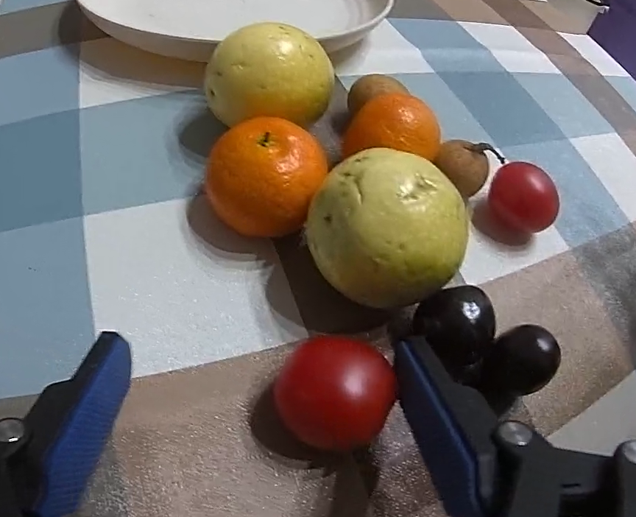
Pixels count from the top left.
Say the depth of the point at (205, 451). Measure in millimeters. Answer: The point at (205, 451) sits about 118mm away.
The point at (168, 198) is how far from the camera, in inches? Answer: Maybe 6.4in.
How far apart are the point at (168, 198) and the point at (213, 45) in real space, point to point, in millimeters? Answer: About 73mm apart.
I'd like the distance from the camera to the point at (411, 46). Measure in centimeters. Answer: Close to 25.7cm.
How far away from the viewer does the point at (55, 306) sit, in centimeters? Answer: Its depth is about 13.0cm.
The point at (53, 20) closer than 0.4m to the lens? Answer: Yes
